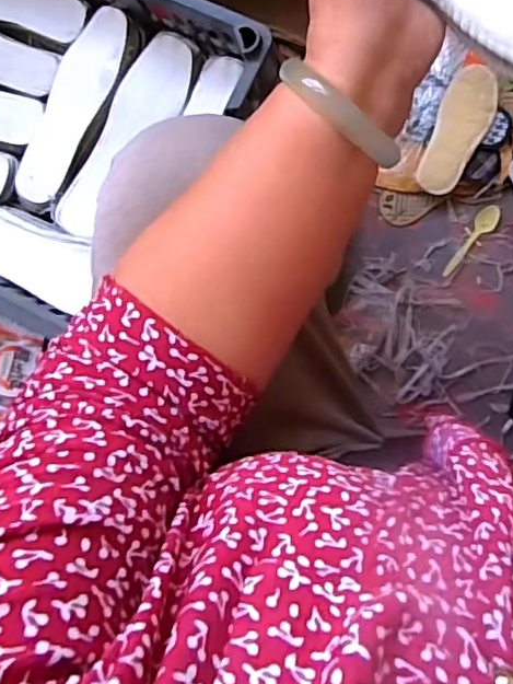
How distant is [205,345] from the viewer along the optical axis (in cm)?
30.1

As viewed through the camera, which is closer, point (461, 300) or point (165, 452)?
point (165, 452)

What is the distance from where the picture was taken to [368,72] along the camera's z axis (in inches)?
10.74

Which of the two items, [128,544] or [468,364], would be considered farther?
[468,364]

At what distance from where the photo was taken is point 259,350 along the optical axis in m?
0.316

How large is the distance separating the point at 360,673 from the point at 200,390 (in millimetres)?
141

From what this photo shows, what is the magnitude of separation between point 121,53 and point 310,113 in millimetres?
444

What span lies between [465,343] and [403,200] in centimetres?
19.4

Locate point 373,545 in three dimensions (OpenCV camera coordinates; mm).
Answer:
(46, 76, 265)

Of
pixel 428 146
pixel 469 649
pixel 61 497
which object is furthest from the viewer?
pixel 428 146

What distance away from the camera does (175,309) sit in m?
0.296

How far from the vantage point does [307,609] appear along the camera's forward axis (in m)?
0.238

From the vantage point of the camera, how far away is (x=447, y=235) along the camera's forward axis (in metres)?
0.780

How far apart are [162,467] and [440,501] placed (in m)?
0.125

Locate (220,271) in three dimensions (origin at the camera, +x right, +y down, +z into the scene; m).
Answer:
(-0.016, -0.033, 0.287)

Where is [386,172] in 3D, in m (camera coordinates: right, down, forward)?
(0.169, -0.220, 0.778)

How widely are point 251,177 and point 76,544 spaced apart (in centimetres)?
16.1

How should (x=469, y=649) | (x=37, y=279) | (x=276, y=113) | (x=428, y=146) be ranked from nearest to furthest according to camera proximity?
1. (x=469, y=649)
2. (x=276, y=113)
3. (x=37, y=279)
4. (x=428, y=146)

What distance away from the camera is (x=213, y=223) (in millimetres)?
288

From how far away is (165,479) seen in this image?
0.290 meters

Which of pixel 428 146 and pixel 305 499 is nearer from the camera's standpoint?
pixel 305 499

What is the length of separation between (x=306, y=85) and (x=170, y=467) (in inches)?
7.28

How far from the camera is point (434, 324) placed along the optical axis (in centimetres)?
79.5
